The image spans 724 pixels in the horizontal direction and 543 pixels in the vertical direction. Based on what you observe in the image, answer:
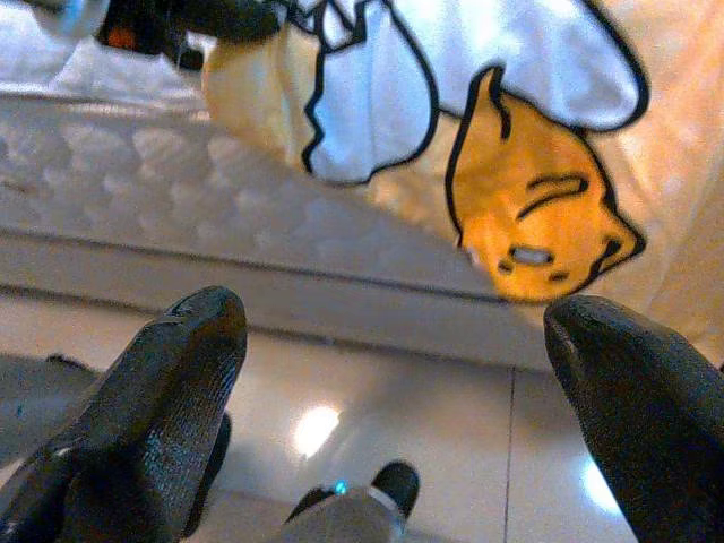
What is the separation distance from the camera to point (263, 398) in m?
0.720

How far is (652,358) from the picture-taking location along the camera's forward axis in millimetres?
70

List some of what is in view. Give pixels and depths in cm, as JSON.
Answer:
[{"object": "hanging blanket", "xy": [497, 125], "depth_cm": 26.9}]

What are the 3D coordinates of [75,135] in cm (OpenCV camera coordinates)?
(-25.1, -11.5, 39.7)

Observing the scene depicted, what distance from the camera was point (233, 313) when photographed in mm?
92

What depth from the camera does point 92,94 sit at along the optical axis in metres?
0.350

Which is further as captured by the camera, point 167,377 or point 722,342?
point 722,342

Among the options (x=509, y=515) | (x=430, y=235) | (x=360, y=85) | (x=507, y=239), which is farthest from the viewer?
(x=509, y=515)

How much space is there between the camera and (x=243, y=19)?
0.258 meters

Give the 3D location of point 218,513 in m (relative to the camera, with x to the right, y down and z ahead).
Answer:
(-0.206, 0.352, 0.653)

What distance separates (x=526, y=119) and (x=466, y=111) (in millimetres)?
34

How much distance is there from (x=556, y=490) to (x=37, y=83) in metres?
0.734

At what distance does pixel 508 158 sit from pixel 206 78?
197 mm

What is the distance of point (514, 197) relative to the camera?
297 mm

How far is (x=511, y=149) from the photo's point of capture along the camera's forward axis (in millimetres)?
276

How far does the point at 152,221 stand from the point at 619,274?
0.446m

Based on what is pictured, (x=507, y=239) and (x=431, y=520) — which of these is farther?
(x=431, y=520)

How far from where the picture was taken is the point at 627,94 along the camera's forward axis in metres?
0.234
